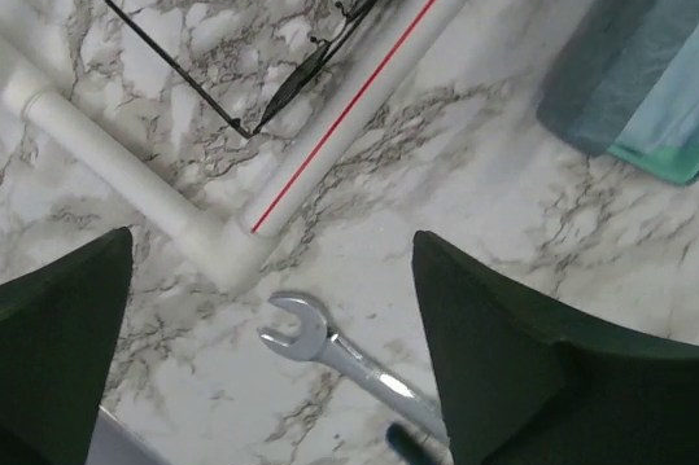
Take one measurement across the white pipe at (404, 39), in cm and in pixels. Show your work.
True span ≈ 2.4 cm
Opposite edges: (387, 25), (424, 54)
Span in pixels = √((424 − 387)² + (54 − 25)²) = 47 px
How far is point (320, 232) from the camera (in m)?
0.32
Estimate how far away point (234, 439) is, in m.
0.38
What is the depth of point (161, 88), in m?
0.32
